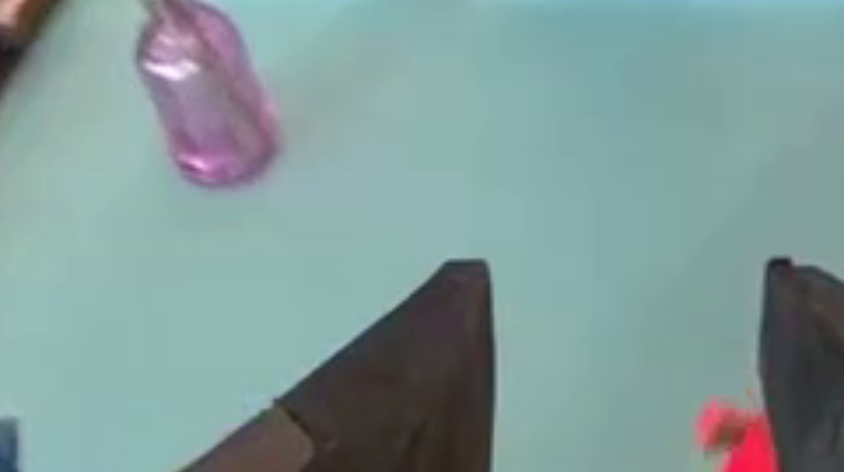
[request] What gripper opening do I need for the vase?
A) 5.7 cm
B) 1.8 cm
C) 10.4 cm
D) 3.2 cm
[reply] A
